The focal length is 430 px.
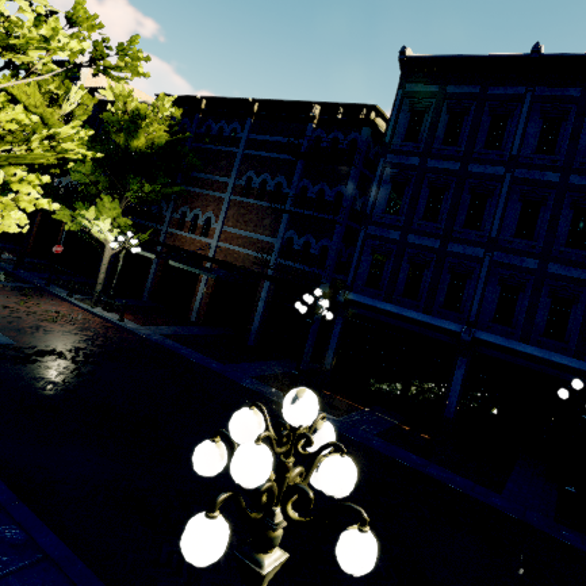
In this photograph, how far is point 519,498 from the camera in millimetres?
11150

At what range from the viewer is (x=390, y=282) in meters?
16.2

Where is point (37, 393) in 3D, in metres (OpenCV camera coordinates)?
(-5.91, 2.25, 11.39)

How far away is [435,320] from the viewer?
15.0 m

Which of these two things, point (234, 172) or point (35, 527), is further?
point (234, 172)

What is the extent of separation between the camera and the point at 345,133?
19.1 metres

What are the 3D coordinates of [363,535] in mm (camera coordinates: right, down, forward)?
(436, 1405, 2672)

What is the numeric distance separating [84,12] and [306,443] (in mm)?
11221

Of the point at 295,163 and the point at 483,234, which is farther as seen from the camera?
the point at 295,163

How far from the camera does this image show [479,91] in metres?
14.7

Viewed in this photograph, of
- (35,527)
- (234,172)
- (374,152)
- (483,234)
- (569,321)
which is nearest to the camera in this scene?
(35,527)

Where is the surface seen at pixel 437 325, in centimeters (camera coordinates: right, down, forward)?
(514, 108, 1485)

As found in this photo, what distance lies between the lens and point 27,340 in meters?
14.9

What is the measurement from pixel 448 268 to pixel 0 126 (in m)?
13.3

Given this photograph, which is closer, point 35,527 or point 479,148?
point 35,527

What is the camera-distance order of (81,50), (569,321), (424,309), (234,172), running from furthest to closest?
(234,172) → (424,309) → (569,321) → (81,50)

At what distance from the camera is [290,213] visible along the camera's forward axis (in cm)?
1975

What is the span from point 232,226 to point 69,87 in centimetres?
1287

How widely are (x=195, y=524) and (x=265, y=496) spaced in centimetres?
54

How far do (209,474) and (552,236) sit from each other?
13665mm

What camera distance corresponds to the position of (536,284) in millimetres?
13280

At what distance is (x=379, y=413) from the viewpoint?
15.4 meters

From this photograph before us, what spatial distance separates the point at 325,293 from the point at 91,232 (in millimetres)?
11192
